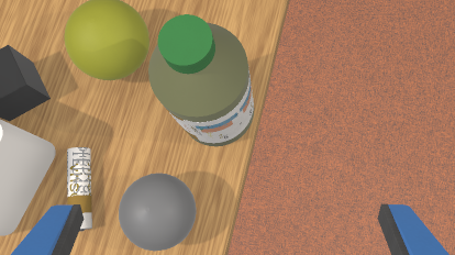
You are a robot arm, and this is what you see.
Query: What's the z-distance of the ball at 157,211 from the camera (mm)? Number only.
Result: 301
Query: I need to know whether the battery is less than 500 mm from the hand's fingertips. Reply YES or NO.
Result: YES
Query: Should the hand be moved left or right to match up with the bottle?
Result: left
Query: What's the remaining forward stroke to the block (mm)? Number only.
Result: 211
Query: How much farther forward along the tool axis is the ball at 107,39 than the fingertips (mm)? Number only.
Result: 210
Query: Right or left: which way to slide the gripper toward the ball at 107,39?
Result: left
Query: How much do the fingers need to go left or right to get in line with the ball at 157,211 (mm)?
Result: 53 to the left
